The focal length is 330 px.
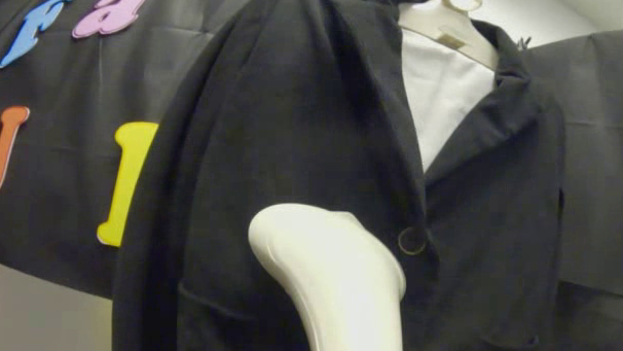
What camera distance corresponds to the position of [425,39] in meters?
0.30

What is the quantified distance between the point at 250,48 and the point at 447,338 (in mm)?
327

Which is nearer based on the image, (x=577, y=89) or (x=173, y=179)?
(x=173, y=179)

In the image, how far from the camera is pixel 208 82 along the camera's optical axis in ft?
0.89

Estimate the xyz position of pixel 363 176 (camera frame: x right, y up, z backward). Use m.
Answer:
(0.037, 0.000, -0.240)

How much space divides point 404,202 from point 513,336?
187 millimetres

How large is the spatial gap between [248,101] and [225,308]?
175mm

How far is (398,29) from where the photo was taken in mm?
285

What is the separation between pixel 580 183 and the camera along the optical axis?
20.47 inches

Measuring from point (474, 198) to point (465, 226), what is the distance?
0.03m

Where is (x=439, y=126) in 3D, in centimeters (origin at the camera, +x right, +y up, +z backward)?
(11.0, 5.5, -28.0)

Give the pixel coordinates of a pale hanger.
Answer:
(445, 22)

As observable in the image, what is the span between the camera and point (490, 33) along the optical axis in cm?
35.3

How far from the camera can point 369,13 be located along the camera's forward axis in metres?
0.27

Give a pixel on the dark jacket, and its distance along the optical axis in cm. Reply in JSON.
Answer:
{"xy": [303, 144], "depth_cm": 24.3}

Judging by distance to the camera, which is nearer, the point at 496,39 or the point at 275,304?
the point at 275,304

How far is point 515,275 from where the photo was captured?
0.818 feet

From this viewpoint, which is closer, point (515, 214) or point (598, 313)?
point (515, 214)

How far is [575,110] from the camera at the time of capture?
59.7 cm
